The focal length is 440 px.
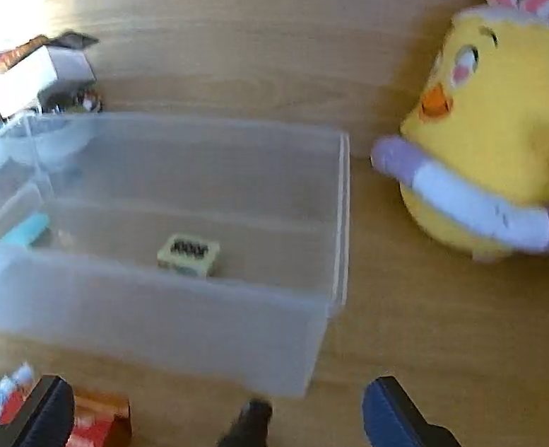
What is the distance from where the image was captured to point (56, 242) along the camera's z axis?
0.29m

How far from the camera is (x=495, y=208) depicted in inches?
8.73

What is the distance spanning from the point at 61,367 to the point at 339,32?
332 millimetres

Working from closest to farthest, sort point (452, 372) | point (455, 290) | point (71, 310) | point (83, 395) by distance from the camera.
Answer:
point (83, 395) < point (71, 310) < point (452, 372) < point (455, 290)

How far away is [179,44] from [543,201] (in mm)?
323

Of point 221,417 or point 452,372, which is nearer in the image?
point 221,417

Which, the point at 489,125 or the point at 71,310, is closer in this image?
the point at 71,310

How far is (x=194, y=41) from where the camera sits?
371mm

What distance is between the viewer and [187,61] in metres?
0.38

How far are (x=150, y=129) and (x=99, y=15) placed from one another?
0.17 meters

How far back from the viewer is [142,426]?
0.610 feet

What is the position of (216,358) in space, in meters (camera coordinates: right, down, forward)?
(-0.027, 0.063, 0.197)

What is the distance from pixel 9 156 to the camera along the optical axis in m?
0.29

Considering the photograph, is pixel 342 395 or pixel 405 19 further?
pixel 405 19

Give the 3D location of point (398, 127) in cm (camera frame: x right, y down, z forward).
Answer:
(11.7, -9.1, 39.2)

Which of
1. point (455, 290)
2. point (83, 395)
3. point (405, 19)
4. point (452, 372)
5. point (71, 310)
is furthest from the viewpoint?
point (405, 19)

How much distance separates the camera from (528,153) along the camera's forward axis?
0.22 metres

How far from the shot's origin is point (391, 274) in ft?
0.93

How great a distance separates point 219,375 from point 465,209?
160mm

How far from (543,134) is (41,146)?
0.36 meters

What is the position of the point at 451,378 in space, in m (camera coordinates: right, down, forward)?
(0.100, 0.082, 0.217)

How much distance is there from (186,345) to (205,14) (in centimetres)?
29.3

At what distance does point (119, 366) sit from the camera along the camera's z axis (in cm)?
21.3
